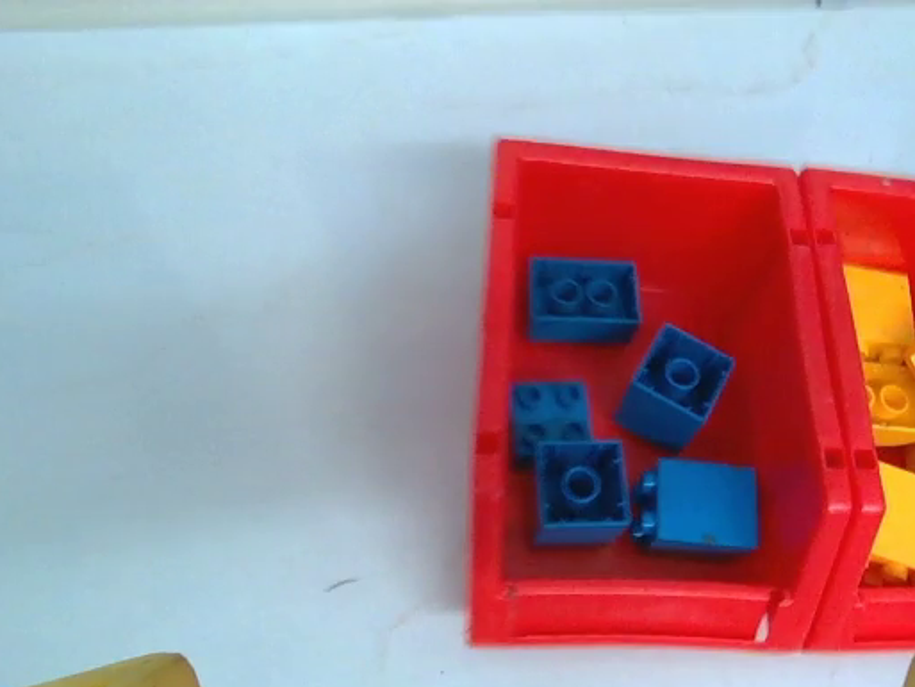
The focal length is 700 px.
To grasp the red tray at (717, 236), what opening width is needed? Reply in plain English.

A gripper closing on the red tray at (717, 236) needs an opening of about 118 millimeters.

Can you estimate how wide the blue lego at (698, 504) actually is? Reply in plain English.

To grasp the blue lego at (698, 504), the gripper must open about 44 millimeters.

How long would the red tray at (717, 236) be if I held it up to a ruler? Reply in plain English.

Taking its longest dimension, the red tray at (717, 236) measures about 179 millimeters.

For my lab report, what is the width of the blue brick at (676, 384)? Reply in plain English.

The true width of the blue brick at (676, 384) is 33 millimeters.

